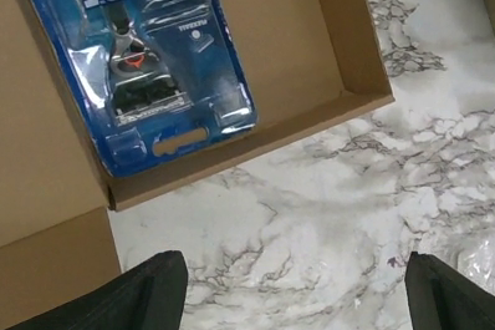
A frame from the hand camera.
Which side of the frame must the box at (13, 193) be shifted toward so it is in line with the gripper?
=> Right
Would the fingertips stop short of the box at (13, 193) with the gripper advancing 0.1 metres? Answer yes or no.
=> No
